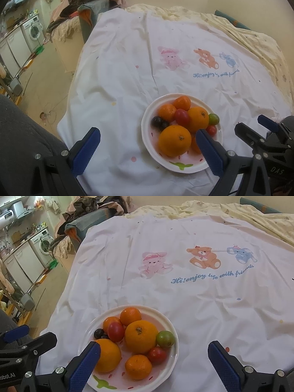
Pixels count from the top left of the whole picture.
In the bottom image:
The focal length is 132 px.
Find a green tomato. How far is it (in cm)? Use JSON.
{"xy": [165, 338], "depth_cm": 21.4}
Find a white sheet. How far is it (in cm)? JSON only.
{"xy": [202, 295], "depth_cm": 30.0}
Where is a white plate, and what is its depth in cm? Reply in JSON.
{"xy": [125, 391], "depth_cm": 17.5}
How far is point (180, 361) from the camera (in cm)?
20.7
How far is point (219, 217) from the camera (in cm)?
64.3
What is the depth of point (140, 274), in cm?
40.2
